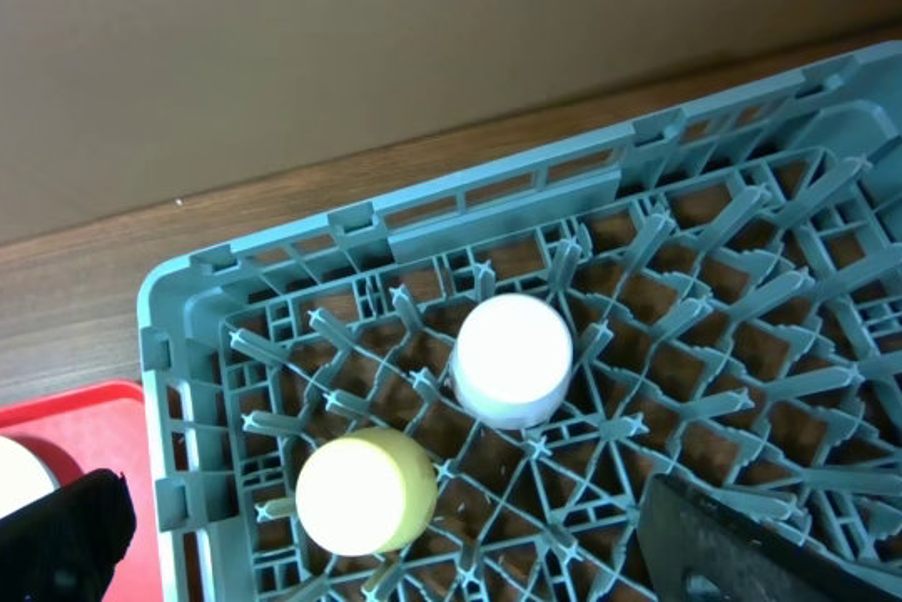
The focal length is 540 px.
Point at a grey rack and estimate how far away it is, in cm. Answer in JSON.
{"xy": [186, 286], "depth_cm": 37.2}
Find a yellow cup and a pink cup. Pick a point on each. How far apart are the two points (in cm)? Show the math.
Yellow cup: at (364, 490), depth ~ 27.0 cm
Pink cup: at (510, 355), depth ~ 27.4 cm
Difference in the image plane ~ 9.9 cm
Depth difference = 27.4 - 27.0 = 0.4 cm
Total distance = sqrt(difference in the image plane**2 + depth difference**2) = sqrt(9.9**2 + 0.4**2) = 9.9 cm
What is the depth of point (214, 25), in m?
0.324
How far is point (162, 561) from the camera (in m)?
0.299
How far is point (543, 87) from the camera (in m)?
0.423
